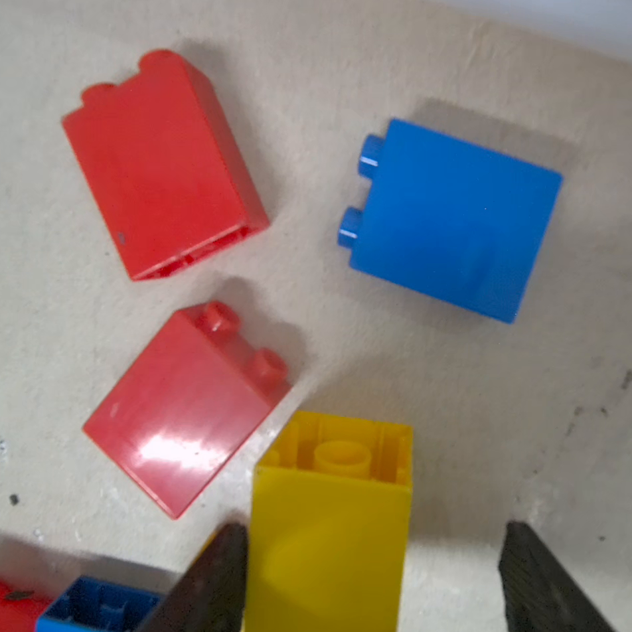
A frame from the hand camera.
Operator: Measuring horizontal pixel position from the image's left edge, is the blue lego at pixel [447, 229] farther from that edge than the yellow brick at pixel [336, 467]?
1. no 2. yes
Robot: 2.
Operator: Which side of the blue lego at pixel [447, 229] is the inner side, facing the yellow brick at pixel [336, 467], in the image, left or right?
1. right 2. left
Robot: 2.
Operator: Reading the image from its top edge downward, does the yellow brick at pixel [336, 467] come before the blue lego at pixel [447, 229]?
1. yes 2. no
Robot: 2.
